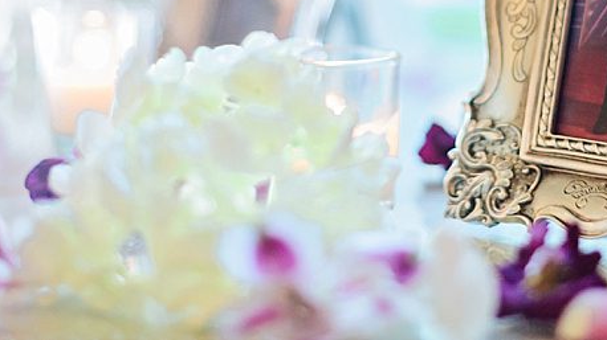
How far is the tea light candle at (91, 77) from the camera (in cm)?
87.7
